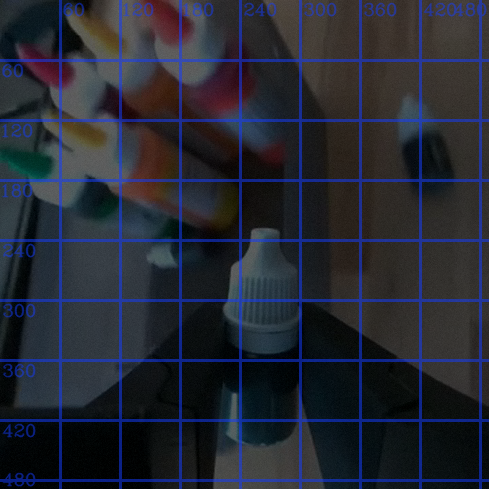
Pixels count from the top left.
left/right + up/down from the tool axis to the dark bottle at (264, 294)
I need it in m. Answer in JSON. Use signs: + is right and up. {"right_m": -0.003, "up_m": 0.016}
